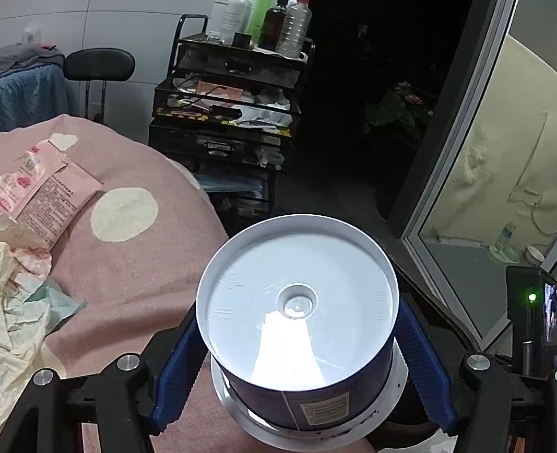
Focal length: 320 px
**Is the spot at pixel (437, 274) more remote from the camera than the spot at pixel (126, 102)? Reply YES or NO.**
YES

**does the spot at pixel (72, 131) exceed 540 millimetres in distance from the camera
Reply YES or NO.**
NO

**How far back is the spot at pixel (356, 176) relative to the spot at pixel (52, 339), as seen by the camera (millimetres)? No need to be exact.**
2296 millimetres

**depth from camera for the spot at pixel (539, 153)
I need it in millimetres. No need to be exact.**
1440 millimetres

